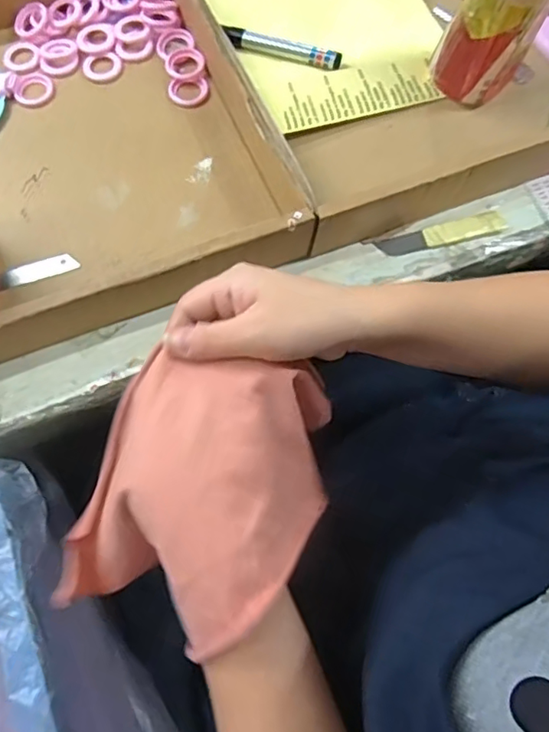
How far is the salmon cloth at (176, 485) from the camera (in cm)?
35.5
